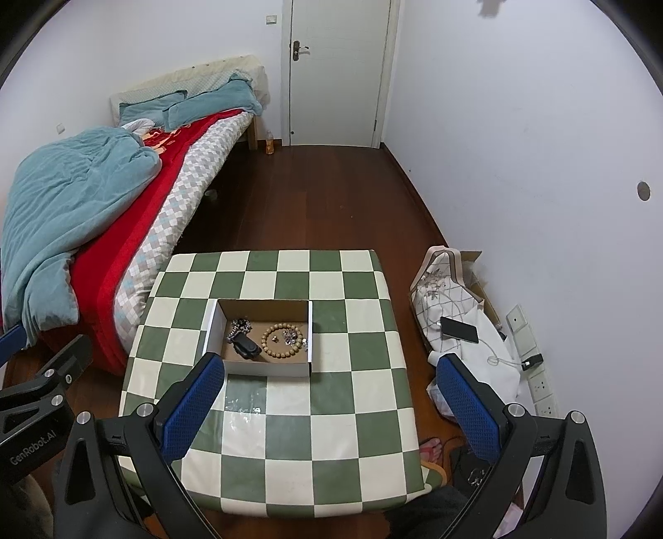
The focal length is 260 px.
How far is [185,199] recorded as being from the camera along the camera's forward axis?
76.5 centimetres

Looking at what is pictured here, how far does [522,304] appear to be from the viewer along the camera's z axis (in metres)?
0.69

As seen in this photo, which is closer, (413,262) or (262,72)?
(413,262)

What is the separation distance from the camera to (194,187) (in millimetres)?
823

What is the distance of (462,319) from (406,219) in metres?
0.84

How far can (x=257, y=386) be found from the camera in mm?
403

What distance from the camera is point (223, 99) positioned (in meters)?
1.40

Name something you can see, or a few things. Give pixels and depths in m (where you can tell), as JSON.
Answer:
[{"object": "silver chain", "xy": [238, 325]}, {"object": "green-and-cream checkered table", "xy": [289, 435], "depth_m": 0.353}, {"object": "open cardboard box", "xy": [264, 366], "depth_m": 0.379}, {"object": "black watch-like band", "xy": [247, 348]}, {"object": "phone", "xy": [457, 330], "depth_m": 0.760}, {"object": "wooden bead bracelet", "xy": [280, 341]}]

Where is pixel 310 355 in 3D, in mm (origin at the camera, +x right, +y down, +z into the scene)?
(-30, 112, 377)

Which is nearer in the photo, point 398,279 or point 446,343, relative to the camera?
point 446,343

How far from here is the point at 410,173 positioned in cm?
162.4

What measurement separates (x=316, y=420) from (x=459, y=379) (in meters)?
0.35

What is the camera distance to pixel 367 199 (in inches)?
62.17

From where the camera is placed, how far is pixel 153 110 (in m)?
1.39

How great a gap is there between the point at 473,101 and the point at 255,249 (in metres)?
1.27

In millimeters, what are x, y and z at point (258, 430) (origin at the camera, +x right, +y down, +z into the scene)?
(-117, 241, 354)

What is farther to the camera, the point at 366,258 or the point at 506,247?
the point at 506,247

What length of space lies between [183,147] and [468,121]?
1.35m
